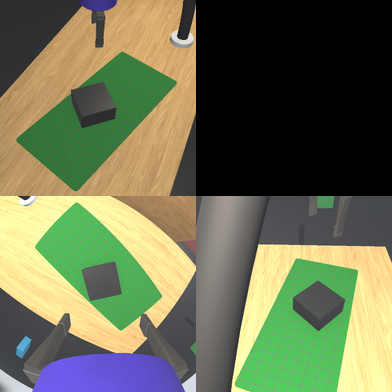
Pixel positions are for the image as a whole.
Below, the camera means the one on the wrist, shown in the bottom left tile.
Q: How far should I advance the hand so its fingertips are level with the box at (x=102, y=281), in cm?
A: Roughly 24.2 cm.
